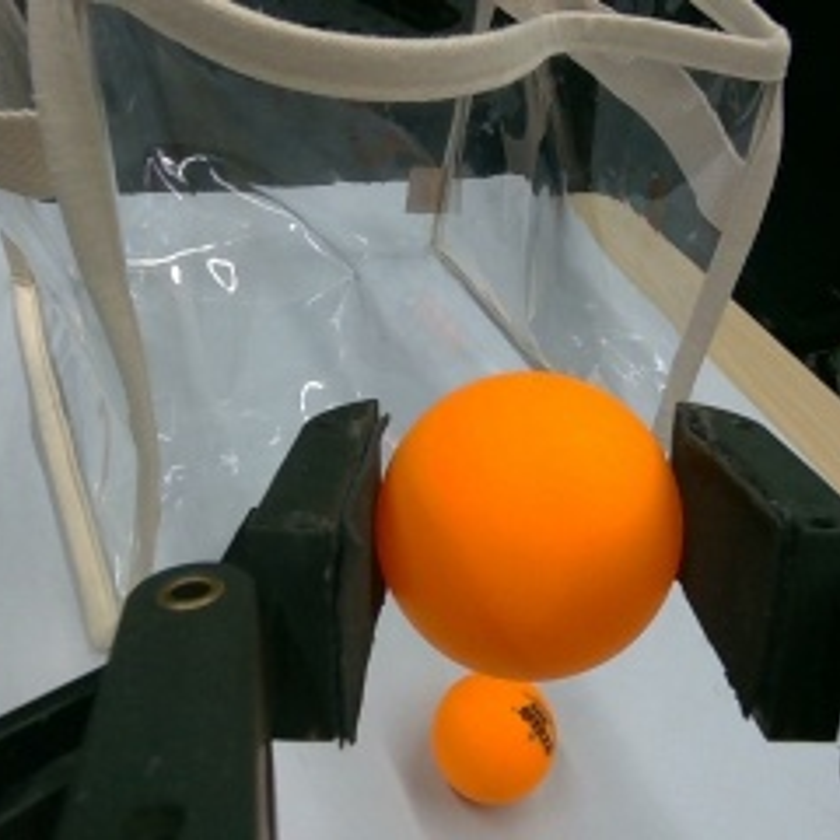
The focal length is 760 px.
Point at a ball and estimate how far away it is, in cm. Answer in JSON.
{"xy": [495, 736], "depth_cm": 22.6}
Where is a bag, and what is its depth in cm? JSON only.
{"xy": [337, 201], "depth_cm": 48.1}
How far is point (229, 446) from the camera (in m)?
0.325
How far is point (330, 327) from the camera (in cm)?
39.3
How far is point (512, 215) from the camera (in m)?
0.514
